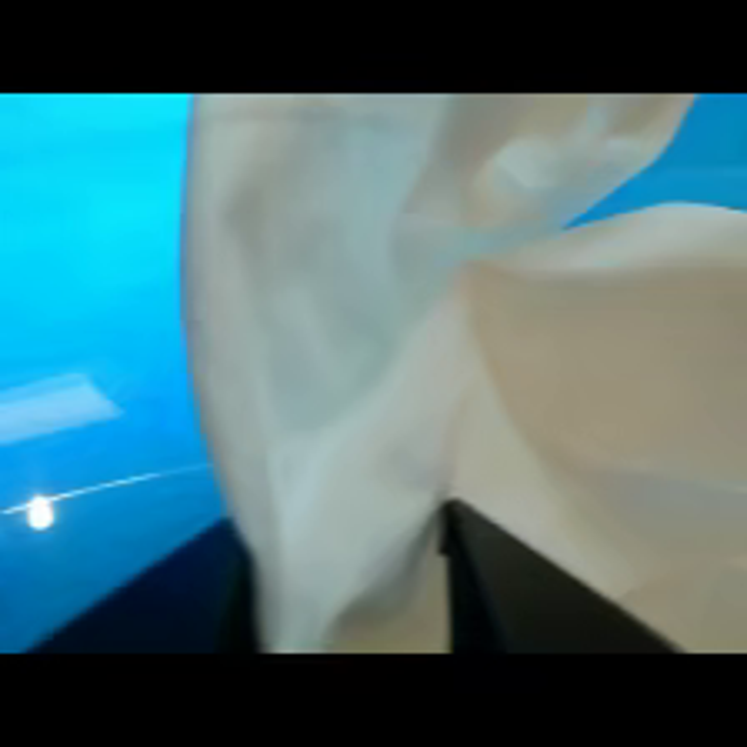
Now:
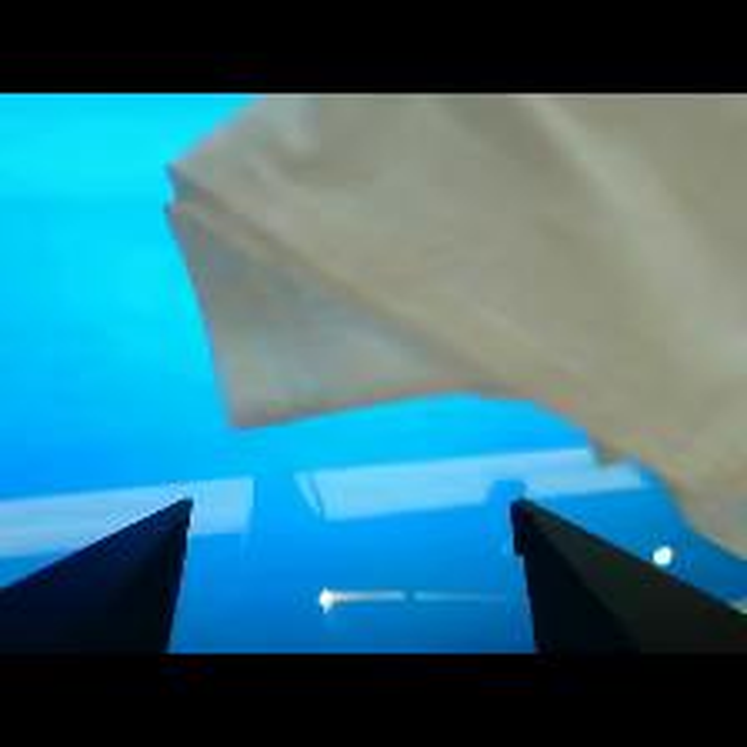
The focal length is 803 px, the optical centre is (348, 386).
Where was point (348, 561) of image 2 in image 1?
out of view
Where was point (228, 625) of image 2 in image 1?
out of view
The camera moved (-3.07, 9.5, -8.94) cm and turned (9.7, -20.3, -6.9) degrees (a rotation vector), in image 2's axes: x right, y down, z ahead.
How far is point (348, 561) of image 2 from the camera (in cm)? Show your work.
Same point in image 1: out of view, so can't triangulate
Depth by eye: about 32.5 cm
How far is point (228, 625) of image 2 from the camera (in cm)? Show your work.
Same point in image 1: out of view, so can't triangulate
Depth by eye: about 32.9 cm
